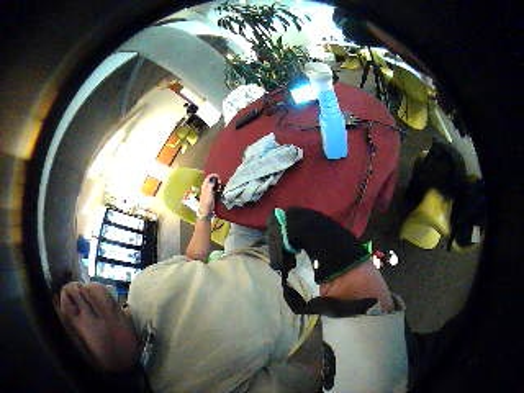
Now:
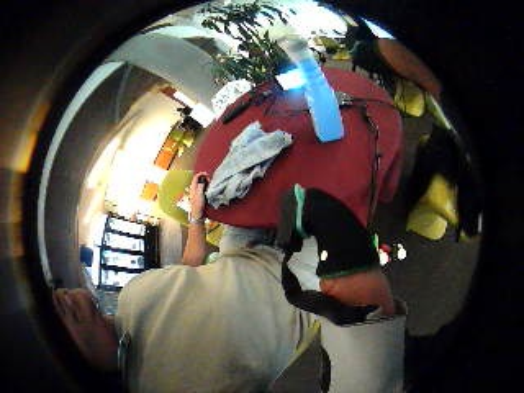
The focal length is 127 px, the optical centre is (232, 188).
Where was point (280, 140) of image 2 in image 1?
[293, 154]
